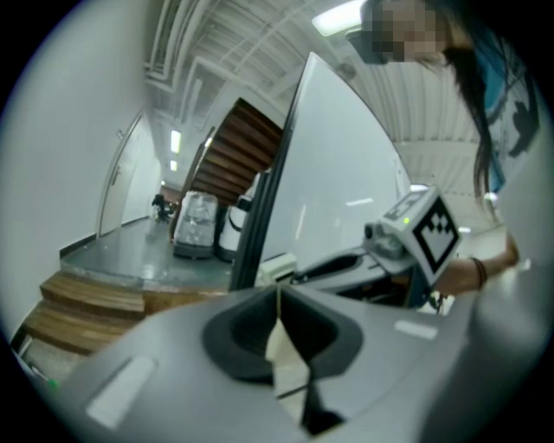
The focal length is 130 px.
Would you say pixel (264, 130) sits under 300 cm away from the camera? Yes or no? yes
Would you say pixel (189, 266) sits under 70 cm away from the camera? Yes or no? no
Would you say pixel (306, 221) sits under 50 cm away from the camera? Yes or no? yes
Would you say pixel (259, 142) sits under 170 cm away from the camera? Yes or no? no
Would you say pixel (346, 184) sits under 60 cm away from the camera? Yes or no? yes
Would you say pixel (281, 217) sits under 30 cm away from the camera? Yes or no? yes
